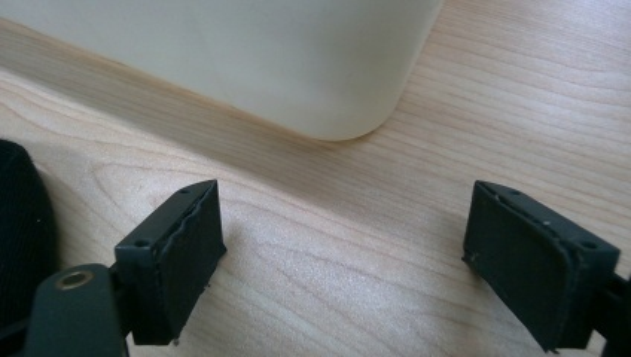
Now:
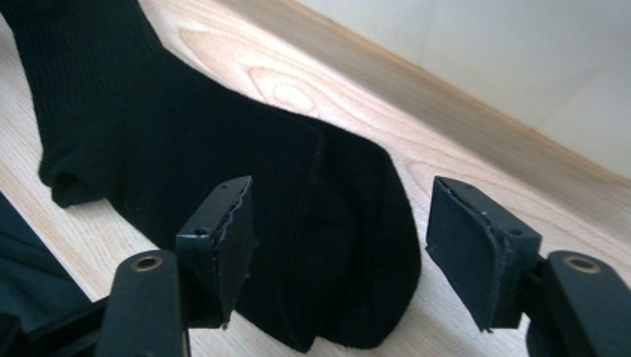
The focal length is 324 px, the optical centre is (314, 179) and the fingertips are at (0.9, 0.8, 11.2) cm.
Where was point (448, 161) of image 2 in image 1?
[144, 157]
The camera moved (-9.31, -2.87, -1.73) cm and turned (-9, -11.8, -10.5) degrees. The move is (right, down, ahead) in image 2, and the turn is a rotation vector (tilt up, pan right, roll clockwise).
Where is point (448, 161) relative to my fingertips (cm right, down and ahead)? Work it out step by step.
Match in image 1: (144, 157)
Lens distortion: small
Without the rotation = (144, 157) rotated by (9, 11.8, 10.5) degrees = (229, 85)
Disparity in x = 229 - 448 = -219 px
Pixels from centre = 229 - 314 = -85 px
Depth = (focal length × move right - pixels from centre × move ahead) / disparity = (324 × (-9.31) - (-85) × (-1.73)) / (-219) = (-3016.44 - 147.05) / (-219) = -3163.49 / (-219) = 14.4 cm
Right of the camera = (x - centre x) × depth / focal length = (448 - 314) × 14.4 / 324 = 6.0 cm
Down from the camera = (y - centre y) × depth / focal length = (161 - 179) × 14.4 / 324 = -0.8 cm
Offset = (right, down, depth) - fingertips = (6.0, -0.8, 14.4) - (0.9, 0.8, 11.2) = (5.1, -1.6, 3.2) cm
Between the fingers? no
